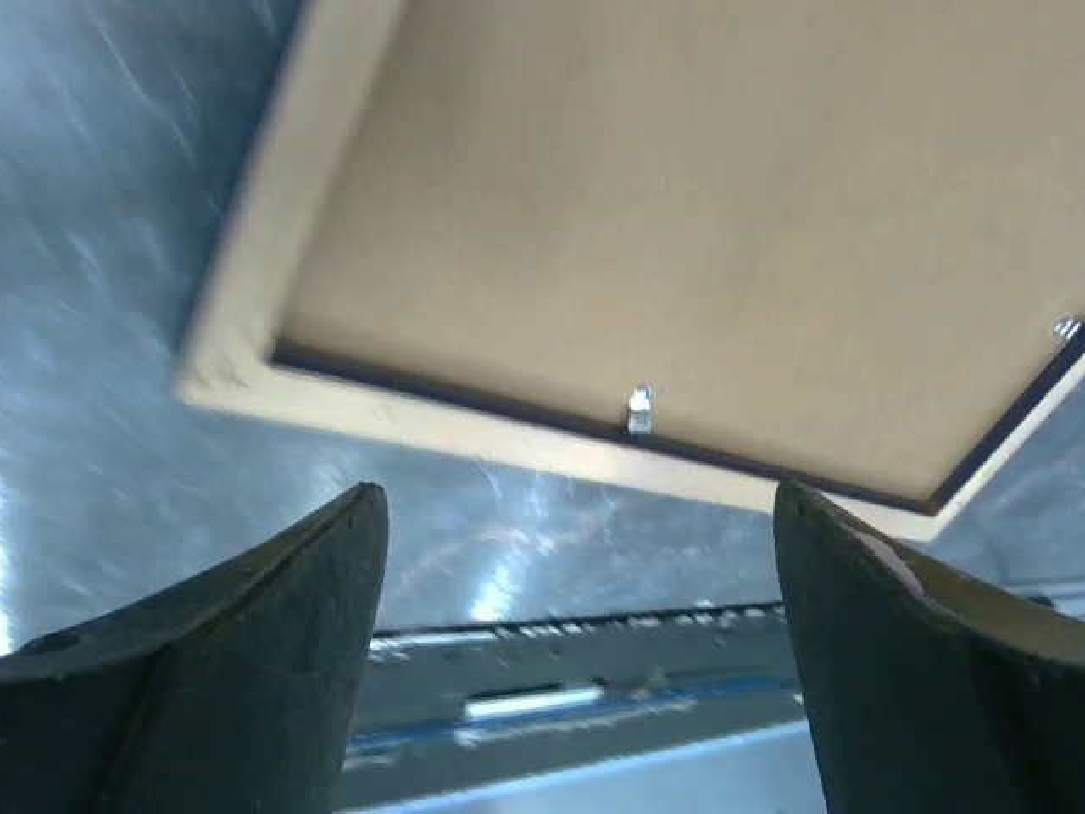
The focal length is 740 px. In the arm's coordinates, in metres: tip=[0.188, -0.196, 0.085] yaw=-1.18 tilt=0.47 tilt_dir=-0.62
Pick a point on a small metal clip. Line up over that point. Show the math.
Small metal clip: pixel (638, 406)
Spot straight below the gripper: (472, 328)
Gap right in the image ≈ 0.054 m
Gap up in the image ≈ -0.043 m
Image right, in the arm's axes = (cos(yaw), sin(yaw)) = (cos(-1.18), sin(-1.18)) = (0.381, -0.925)
Image up, in the arm's axes = (-sin(yaw), cos(yaw)) = (0.925, 0.381)
Move = gap right · image right + gap up · image up = 0.054 · (0.381, -0.925) + (-0.043) · (0.925, 0.381) = (-0.019, -0.066) m
New position = tip + move = (0.188, -0.196) + (-0.019, -0.066) = (0.169, -0.262) m
Length of the move = √((-0.019)² + (-0.066)²) = 0.069 m
Lined up before moving (within 0.02 m)? 0.069 ≥ 0.02, so no
